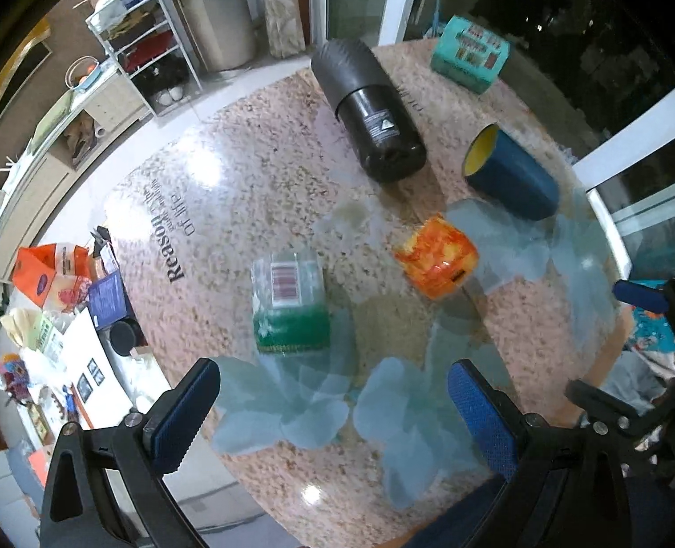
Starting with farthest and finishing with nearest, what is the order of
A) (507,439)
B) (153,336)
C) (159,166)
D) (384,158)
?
1. (159,166)
2. (153,336)
3. (384,158)
4. (507,439)

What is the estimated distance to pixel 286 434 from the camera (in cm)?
23.3

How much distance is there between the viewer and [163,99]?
105.5cm

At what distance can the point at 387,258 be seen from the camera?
0.862 feet

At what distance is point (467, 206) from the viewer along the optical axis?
27.6 centimetres

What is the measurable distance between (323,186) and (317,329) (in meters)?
0.15

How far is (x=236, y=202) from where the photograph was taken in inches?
10.50

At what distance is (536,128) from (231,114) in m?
0.46

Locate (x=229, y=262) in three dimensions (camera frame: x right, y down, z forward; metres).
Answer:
(-0.107, -0.012, 0.257)

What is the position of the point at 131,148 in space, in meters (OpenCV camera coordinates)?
(-1.118, -0.693, 1.051)

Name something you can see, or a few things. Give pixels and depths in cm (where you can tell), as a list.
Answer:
- green lid [290,307]: 19.3 cm
- round glass table [255,174]
- orange jar [437,257]: 20.3 cm
- dark blue cup [513,174]: 22.2 cm
- teal box [470,54]
- black cylinder [366,112]: 21.7 cm

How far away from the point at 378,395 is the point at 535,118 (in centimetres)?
48.0

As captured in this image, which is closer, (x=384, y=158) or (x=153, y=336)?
(x=384, y=158)

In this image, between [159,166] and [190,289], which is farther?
[159,166]

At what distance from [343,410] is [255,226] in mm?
200

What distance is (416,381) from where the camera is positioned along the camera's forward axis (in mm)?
246

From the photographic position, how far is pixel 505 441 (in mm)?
60

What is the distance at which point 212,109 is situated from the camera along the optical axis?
3.655 feet
